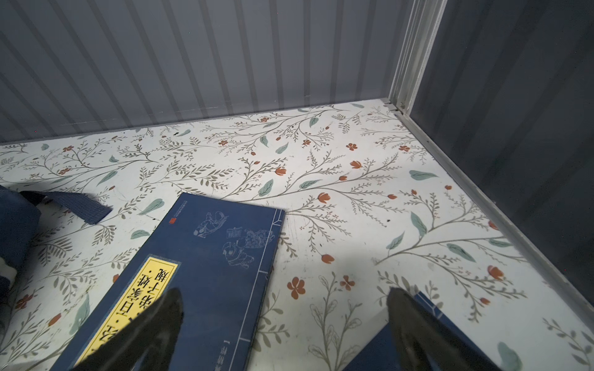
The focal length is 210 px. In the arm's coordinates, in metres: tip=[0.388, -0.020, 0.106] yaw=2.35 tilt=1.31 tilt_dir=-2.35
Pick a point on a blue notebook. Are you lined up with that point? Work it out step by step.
Blue notebook: pixel (207, 253)
Going straight down, the gripper lands at: (291, 351)
Offset right in the image ≈ -0.081 m
Offset up in the image ≈ 0.073 m
Image right, in the arm's axes = (cos(yaw), sin(yaw)) = (cos(2.35), sin(2.35)) = (-0.703, 0.711)
Image up, in the arm's axes = (-sin(yaw), cos(yaw)) = (-0.711, -0.703)
Move = offset right × image right + offset up × image up = -0.081 × (-0.703, 0.711) + 0.073 × (-0.711, -0.703) = (0.005, -0.109) m
New position = tip + move = (0.388, -0.020) + (0.005, -0.109) = (0.393, -0.129) m
Distance to move = √(0.005² + (-0.109)²) = 0.109 m
Lined up (within 0.02 m)? 0.109 ≥ 0.02, so no
